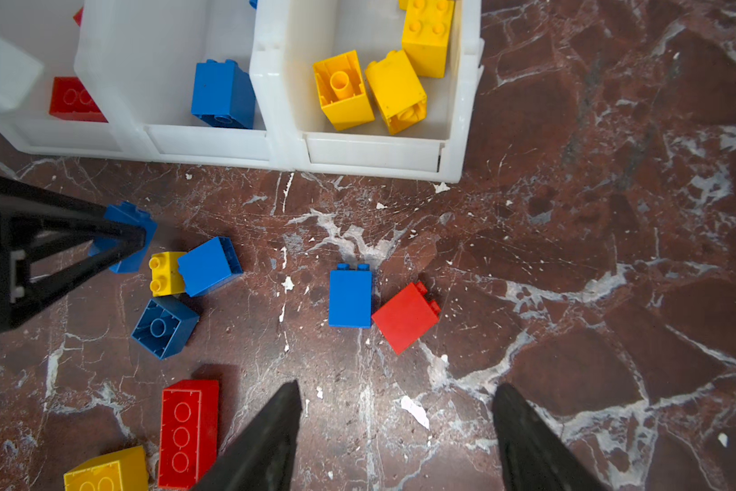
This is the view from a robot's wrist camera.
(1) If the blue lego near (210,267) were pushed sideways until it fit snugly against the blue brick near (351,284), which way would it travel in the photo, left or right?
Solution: right
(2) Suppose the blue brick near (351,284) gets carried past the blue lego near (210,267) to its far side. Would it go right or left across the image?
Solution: left
